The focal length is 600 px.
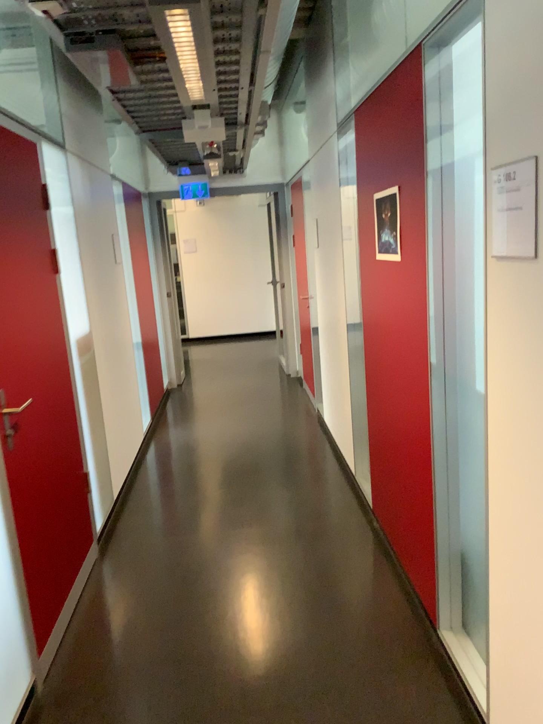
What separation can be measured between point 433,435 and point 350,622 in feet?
3.01

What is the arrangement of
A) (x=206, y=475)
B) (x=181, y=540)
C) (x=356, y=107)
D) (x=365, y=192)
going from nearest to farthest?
(x=365, y=192), (x=356, y=107), (x=181, y=540), (x=206, y=475)

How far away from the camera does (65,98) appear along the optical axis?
3.50 meters

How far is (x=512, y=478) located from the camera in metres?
1.53

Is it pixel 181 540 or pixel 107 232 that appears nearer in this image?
pixel 181 540

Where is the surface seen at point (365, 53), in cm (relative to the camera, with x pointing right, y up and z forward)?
(53, 170, 339)

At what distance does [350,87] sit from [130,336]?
2295 mm

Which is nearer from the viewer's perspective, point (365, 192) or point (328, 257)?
point (365, 192)

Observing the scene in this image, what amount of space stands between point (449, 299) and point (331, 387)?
2.41 meters

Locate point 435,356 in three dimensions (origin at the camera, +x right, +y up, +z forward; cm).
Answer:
(58, -1, 209)

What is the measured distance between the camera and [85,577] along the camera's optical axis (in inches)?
116

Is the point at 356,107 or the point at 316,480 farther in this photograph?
the point at 316,480

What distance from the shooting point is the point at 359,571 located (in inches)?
112

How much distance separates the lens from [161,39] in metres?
2.17

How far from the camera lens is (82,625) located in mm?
2602

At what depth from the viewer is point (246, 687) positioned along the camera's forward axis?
2170 millimetres

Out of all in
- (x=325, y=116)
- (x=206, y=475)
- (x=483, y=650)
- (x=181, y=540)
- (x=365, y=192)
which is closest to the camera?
(x=483, y=650)

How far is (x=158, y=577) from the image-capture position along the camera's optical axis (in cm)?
294

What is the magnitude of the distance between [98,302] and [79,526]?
4.91ft

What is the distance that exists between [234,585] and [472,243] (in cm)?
191

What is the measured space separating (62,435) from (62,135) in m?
1.71

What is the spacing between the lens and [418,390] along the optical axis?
223cm

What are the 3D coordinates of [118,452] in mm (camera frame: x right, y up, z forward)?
(-998, -649, 3957)
